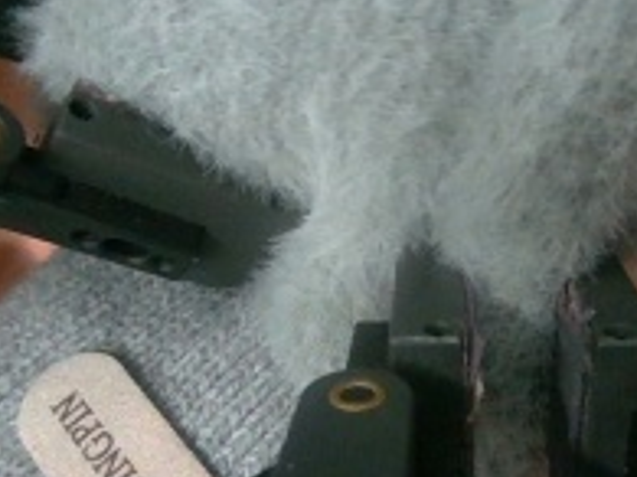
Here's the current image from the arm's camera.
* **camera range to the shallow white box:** No shallow white box in this image.
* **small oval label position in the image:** (109, 439)
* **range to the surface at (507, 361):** 8.7 cm.
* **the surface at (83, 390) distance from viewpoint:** 11.7 cm.
